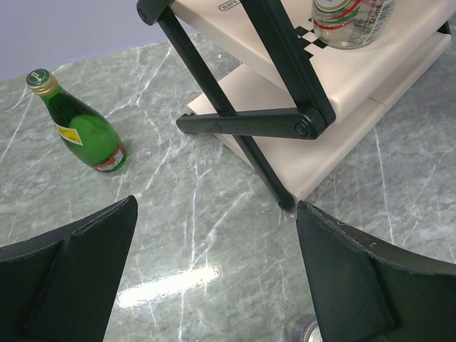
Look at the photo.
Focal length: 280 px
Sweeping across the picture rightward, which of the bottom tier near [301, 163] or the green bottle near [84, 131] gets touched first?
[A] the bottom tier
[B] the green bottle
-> [B]
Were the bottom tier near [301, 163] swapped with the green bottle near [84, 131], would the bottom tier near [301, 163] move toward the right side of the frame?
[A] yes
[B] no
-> [B]
